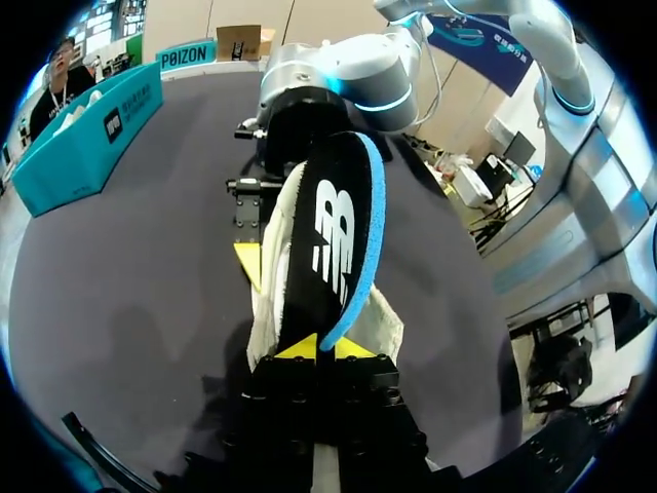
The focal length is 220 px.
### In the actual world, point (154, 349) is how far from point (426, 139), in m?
2.838m.

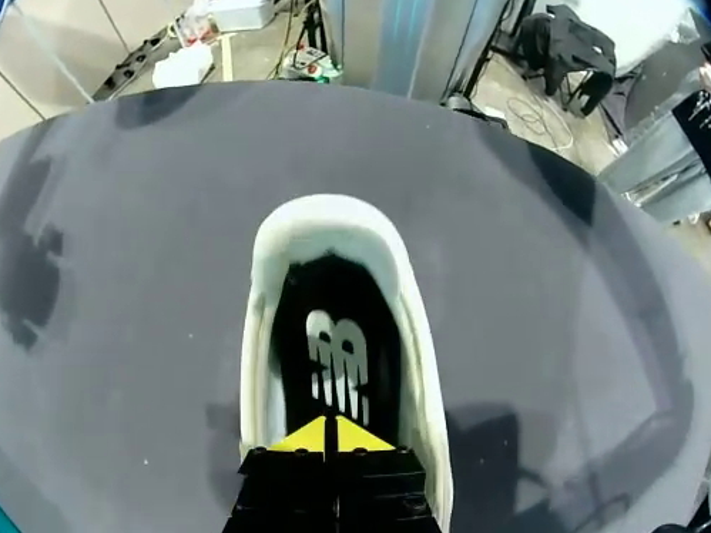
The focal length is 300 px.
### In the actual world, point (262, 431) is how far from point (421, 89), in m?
0.647m.

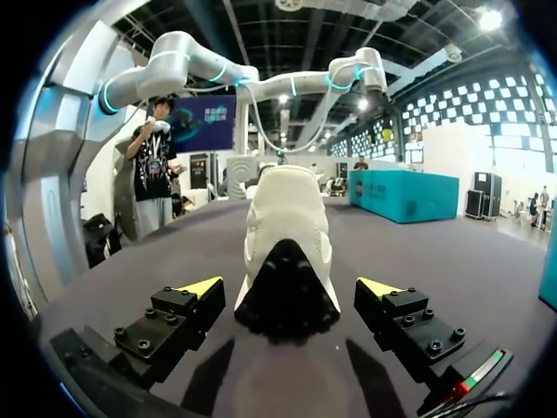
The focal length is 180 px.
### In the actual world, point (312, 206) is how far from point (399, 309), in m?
0.080m.

